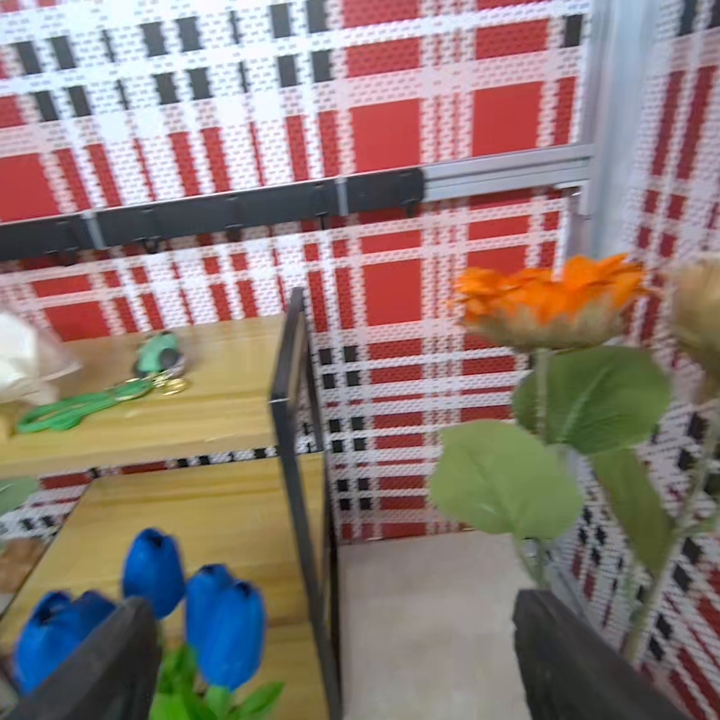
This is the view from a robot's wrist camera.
Input: Pushing the leaf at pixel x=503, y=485 from its left side in the image, would it travel toward the middle or the edge of the photo?
Output: the edge
Input: Which of the leaf or the green keychain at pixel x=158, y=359 could a straight wire from the camera reach only using the longer length?
Output: the green keychain
Input: Making a two-panel strip of the green keychain and the leaf arranged as they are in the photo, which panel goes on the right, the leaf or the green keychain?
Output: the leaf
Input: Does the green keychain appear somewhere other than right of the photo's centre?
Output: yes
Input: Trimming the image from the bottom edge upward, which of the green keychain or the leaf stays visible longer?
Output: the green keychain
Input: If the camera faces along -z, as in OpenGL, which would have the smaller z coordinate, the leaf or the green keychain?
Output: the green keychain
